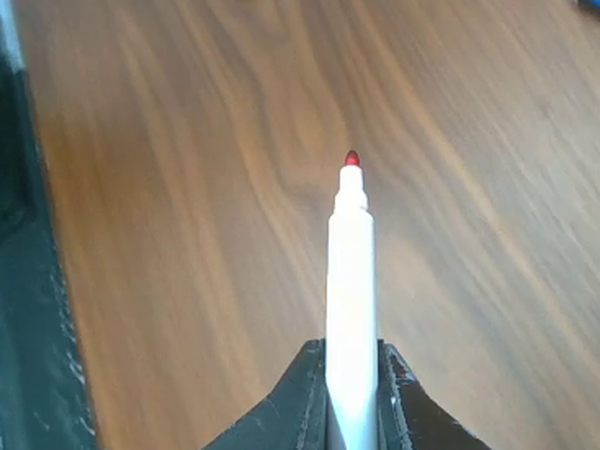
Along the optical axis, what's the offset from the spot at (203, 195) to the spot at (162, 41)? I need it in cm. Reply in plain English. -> Roughly 6 cm farther from the camera.
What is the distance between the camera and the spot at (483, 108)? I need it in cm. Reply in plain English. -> I'd estimate 31 cm.
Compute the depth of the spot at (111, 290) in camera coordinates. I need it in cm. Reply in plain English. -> 38 cm, roughly.
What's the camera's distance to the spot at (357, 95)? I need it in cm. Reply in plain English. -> Its depth is about 35 cm.
